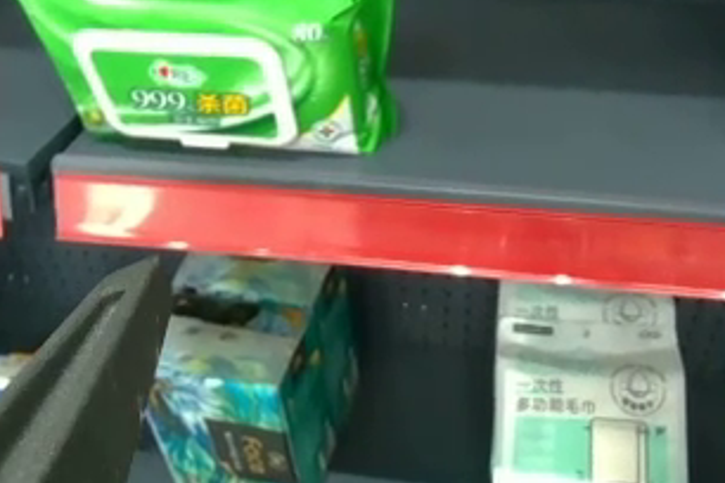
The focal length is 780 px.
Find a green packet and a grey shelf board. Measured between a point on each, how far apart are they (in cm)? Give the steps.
Green packet: at (216, 43), depth ≈ 38.1 cm
Grey shelf board: at (638, 110), depth ≈ 48.4 cm
Difference in the image plane ≈ 23.6 cm
Depth difference = 48.4 - 38.1 = 10.3 cm
Straight-line distance = √(difference in the image plane² + depth difference²) = √(23.6² + 10.3²) = 25.7 cm
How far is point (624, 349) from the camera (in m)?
0.70
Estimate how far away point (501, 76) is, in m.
0.52
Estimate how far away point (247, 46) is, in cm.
38.0
